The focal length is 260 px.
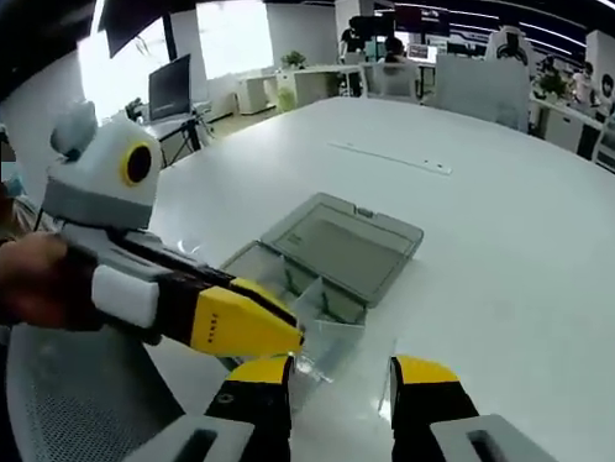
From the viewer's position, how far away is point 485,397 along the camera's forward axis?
158 mm

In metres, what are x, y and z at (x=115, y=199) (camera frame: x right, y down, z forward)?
(-0.111, -0.019, 0.118)

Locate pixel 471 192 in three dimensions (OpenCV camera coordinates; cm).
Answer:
(30.2, -7.6, 41.2)

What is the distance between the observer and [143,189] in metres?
0.142

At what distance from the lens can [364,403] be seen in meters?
0.186

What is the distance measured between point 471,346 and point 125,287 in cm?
28.0

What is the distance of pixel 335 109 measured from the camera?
39.29 inches

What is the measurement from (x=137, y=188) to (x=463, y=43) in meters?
5.860

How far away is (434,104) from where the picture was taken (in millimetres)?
999

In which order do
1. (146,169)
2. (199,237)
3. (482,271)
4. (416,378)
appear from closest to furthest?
(416,378), (146,169), (482,271), (199,237)

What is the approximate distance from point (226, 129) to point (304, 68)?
1.682 metres

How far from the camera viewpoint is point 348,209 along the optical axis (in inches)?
13.40

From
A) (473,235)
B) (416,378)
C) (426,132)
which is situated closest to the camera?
(416,378)

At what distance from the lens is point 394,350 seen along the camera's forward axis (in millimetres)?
222

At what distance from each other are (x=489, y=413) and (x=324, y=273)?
219mm

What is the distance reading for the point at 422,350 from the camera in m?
0.215

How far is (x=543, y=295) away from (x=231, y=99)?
5.170 m

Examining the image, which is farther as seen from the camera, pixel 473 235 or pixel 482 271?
pixel 473 235

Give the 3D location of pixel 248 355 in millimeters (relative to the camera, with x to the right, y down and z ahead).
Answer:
(-27, 54, 104)

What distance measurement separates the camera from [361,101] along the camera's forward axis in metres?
1.076

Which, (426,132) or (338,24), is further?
(338,24)

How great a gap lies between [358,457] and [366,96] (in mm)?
2359

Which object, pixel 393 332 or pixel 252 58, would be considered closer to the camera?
pixel 393 332
